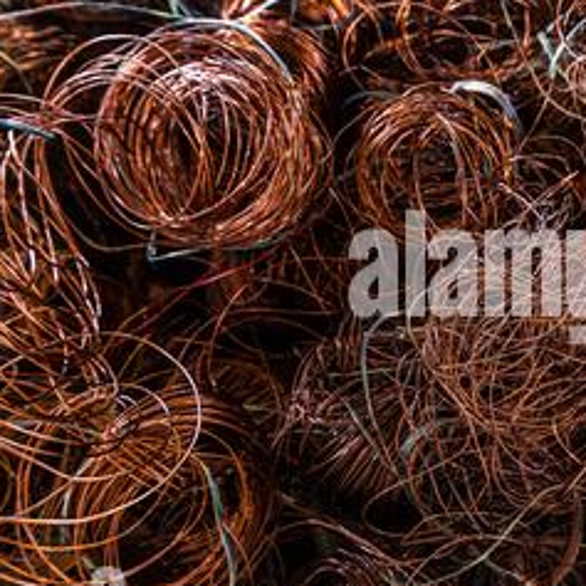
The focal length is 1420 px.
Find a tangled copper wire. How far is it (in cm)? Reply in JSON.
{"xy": [199, 139], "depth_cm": 100.2}
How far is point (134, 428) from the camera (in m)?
0.99
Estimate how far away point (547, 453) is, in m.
1.01
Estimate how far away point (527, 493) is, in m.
1.02
